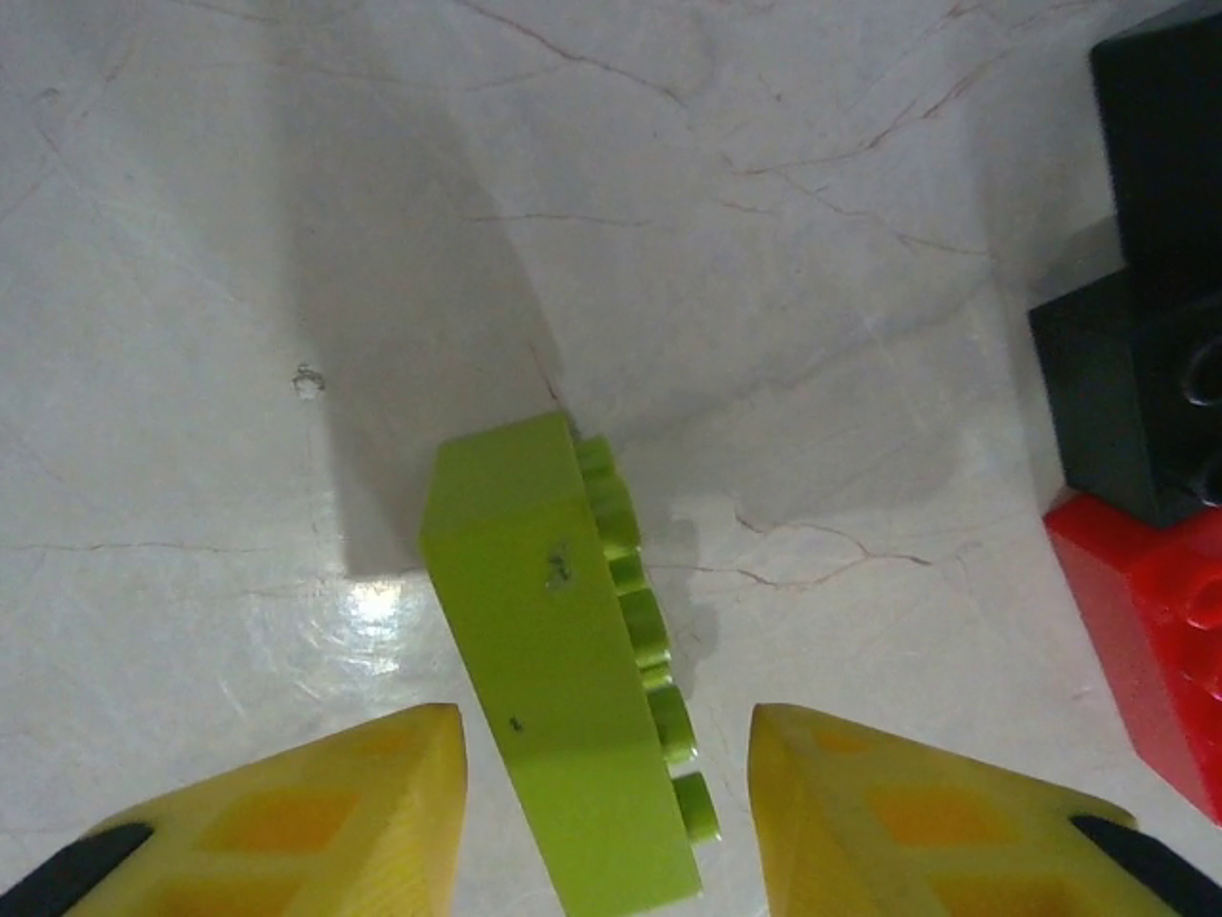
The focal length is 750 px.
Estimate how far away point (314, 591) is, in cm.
11.4
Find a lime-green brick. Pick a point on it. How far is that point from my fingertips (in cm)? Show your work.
Where the fingertips would meet: pixel (606, 745), depth ~ 9.3 cm
Lime-green brick: pixel (564, 660), depth ~ 8.7 cm
Forward = object depth - fingertip depth = 8.7 - 9.3 = -0.6 cm
Right of the fingertips ~ -0.5 cm
Down from the fingertips ~ -1.2 cm
Total distance = sqrt(forward**2 + right**2 + down**2) = sqrt((-0.6)**2 + (-0.5)**2 + (-1.2)**2) = 1.4 cm
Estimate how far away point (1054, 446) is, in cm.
12.2
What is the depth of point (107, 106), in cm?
8.9
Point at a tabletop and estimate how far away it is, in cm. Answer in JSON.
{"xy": [230, 230], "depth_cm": 9.6}
